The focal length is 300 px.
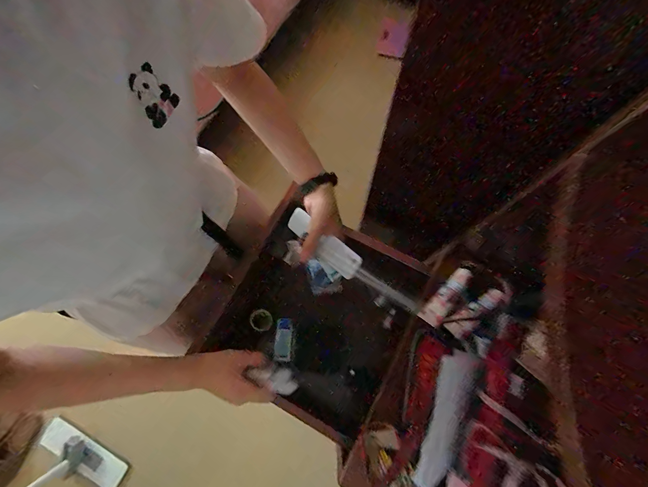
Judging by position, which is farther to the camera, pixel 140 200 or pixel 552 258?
pixel 140 200

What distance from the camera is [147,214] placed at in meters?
0.456

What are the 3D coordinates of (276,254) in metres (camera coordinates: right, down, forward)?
(-0.079, 0.018, 0.496)

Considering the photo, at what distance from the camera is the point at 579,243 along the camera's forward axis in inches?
12.43

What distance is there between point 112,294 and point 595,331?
0.599 m

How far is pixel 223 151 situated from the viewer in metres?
0.474

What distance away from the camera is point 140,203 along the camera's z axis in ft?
1.482

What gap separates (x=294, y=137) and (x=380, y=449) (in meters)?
0.467

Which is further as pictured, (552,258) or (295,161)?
(295,161)

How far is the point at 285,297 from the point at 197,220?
7.47 inches

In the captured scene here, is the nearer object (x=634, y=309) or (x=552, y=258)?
(x=634, y=309)

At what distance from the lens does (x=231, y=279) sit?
485 mm

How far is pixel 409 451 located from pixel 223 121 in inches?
21.29

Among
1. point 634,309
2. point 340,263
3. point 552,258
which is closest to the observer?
point 634,309

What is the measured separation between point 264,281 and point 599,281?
426mm

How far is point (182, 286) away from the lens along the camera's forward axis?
462 mm

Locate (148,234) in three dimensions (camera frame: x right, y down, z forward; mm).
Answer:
(-266, -13, 456)

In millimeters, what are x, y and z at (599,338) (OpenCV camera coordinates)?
(301, 104, 327)

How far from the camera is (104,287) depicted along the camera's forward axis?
41.4cm

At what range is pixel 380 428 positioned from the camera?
0.427 meters

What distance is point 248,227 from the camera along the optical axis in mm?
494

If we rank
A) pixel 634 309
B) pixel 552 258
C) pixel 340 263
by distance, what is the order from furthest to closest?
pixel 340 263 > pixel 552 258 > pixel 634 309

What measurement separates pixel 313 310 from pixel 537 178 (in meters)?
0.342
